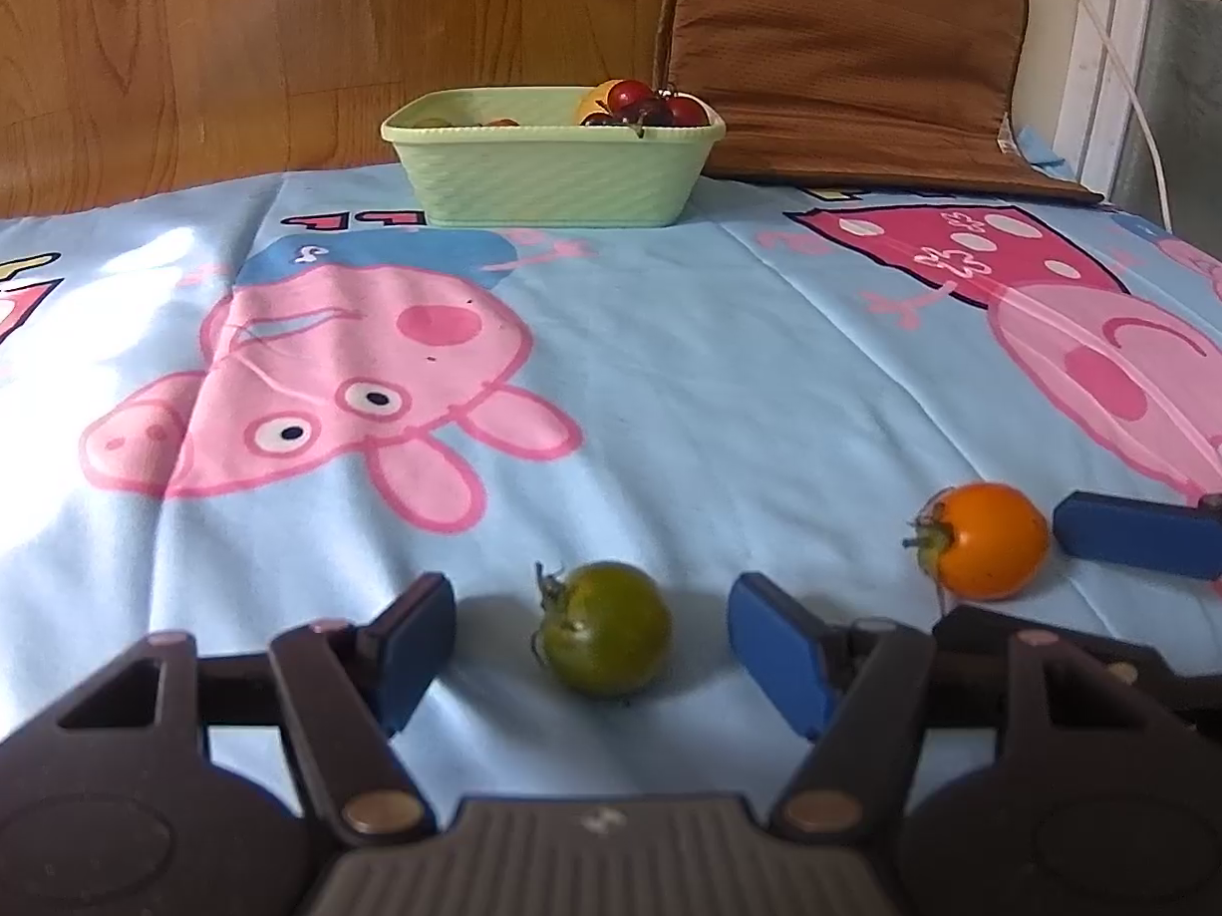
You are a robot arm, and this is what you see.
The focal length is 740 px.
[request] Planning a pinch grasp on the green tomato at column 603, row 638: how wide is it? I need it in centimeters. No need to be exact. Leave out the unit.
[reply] 3
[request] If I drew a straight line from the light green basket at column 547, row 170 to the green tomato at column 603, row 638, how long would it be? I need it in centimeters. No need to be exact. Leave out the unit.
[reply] 26
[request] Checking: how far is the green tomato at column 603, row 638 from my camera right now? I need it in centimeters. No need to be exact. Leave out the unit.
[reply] 14
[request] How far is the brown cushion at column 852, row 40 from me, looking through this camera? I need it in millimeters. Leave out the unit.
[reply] 543
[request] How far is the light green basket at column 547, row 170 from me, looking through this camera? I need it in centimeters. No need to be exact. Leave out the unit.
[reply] 34
